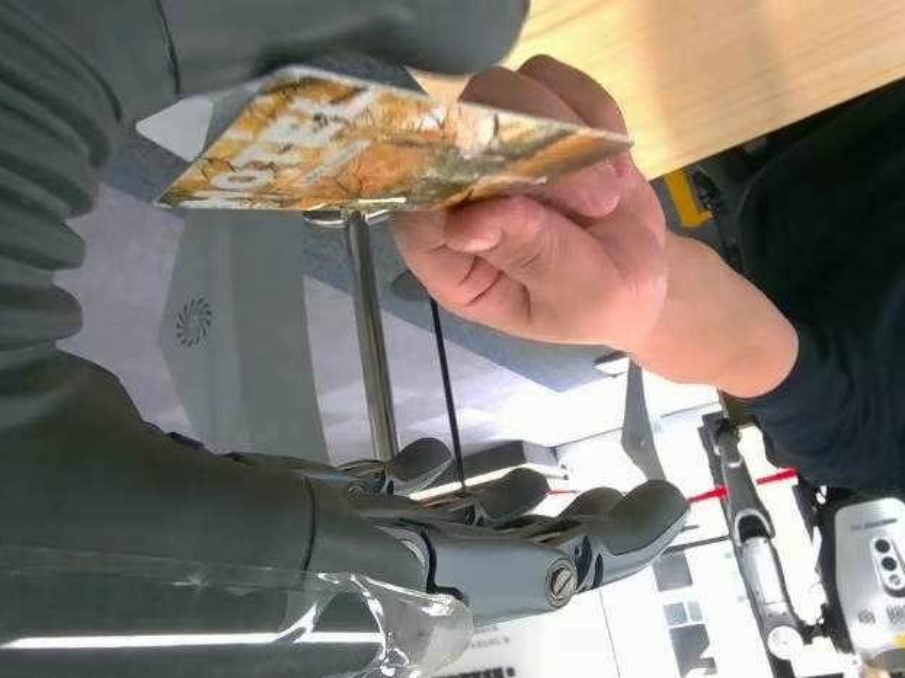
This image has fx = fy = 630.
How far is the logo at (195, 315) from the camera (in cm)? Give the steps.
Actual size ≈ 9.4 cm
Edge pixels: (182, 343), (203, 300)
Size in the image = √((203 - 182)² + (343 - 300)²) = 48 px
Distance = focal length · actual size / size in the image = 630 · 9.4 / 48 = 123.4 cm
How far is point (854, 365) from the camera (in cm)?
63.8
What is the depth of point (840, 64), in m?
0.463
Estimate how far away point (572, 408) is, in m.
4.885
